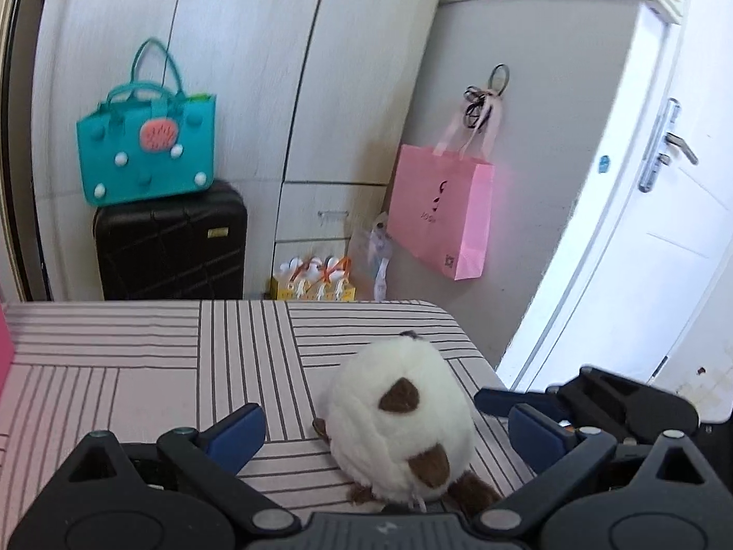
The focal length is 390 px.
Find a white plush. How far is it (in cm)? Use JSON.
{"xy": [375, 443], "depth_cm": 16.3}
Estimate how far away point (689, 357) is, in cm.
118.0
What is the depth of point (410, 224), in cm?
94.5
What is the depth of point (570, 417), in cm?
17.9
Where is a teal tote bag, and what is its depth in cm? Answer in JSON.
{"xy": [149, 147], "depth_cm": 59.8}
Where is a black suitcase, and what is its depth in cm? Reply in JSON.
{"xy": [178, 246], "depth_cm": 72.4}
